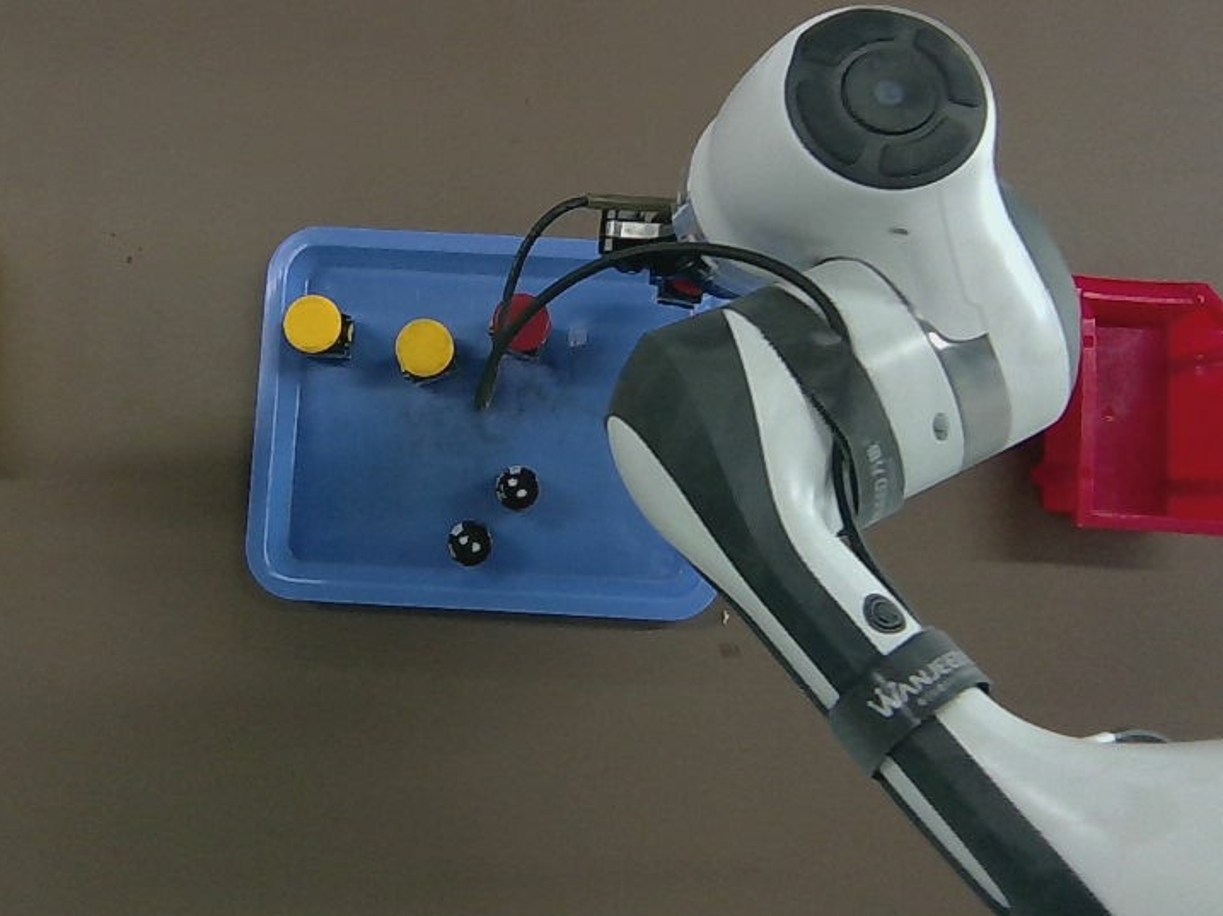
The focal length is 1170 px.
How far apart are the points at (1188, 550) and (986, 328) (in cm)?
54.7
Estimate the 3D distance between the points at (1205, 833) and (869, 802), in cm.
52.9
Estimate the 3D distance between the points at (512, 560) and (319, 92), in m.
0.377
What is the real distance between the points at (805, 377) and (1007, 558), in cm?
52.8
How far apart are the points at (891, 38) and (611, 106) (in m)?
0.494
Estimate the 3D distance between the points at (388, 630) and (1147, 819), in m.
0.577
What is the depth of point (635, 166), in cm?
87.6
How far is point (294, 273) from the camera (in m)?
0.843
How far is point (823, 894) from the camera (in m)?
0.814
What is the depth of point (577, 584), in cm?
83.2
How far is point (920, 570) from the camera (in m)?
0.842
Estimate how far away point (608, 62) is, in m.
0.885
